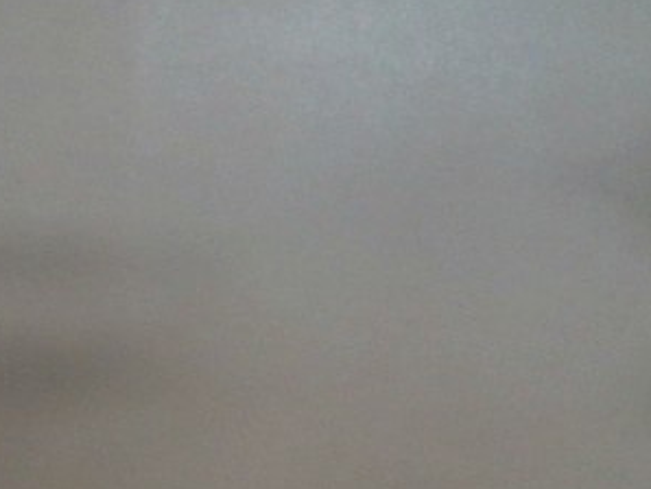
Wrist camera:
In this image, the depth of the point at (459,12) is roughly 65 cm.
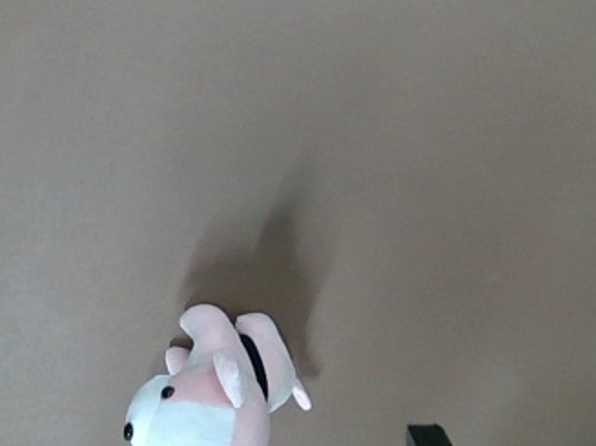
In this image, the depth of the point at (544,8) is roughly 58 cm.
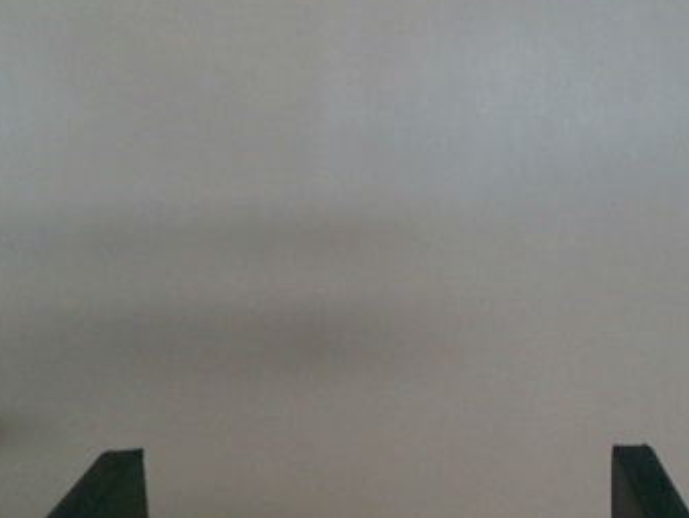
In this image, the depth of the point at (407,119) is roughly 61 cm.
